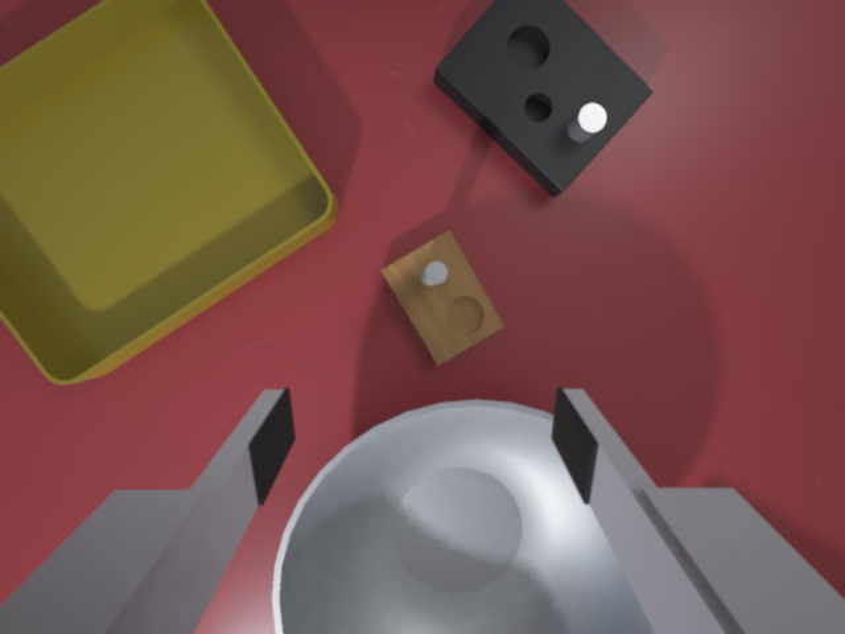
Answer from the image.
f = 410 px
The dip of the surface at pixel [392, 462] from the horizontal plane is 38 deg.
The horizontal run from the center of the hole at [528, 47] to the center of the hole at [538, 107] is 0.031 m.
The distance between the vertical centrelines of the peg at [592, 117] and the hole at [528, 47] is 0.050 m.
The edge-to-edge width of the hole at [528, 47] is 0.023 m.
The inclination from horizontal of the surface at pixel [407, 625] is 36 deg.
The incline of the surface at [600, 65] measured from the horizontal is 0 deg.
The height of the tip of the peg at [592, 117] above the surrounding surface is 0.014 m.
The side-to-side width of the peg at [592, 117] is 0.014 m.
